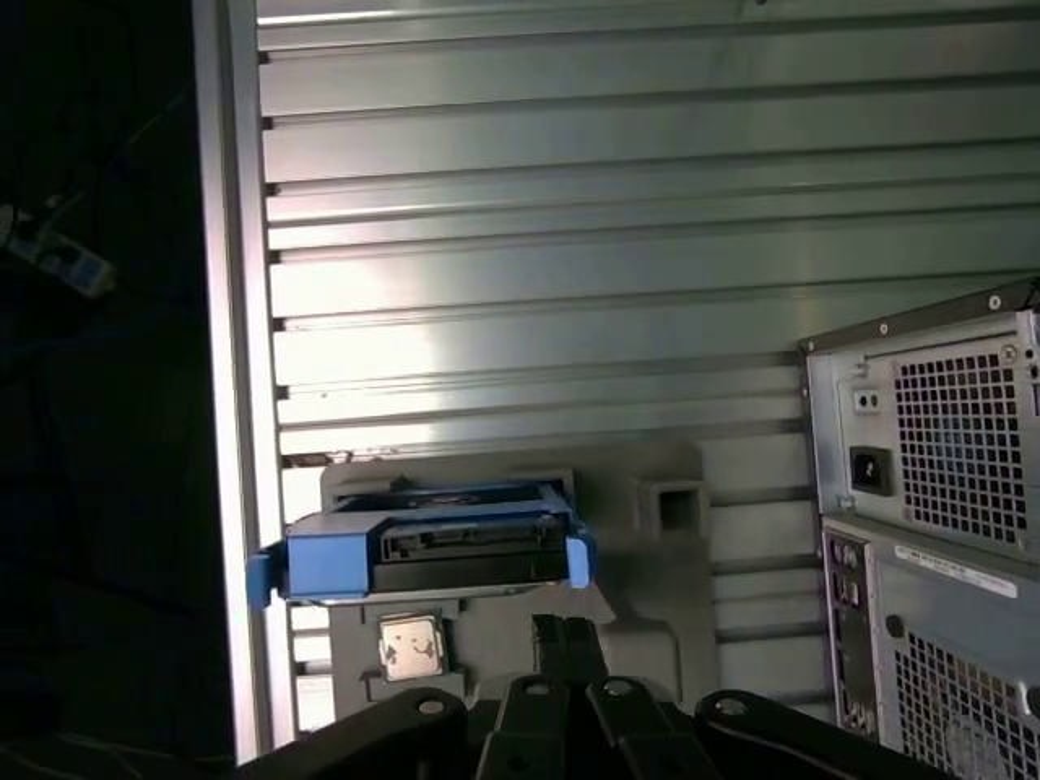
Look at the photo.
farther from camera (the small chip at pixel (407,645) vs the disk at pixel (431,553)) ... The small chip
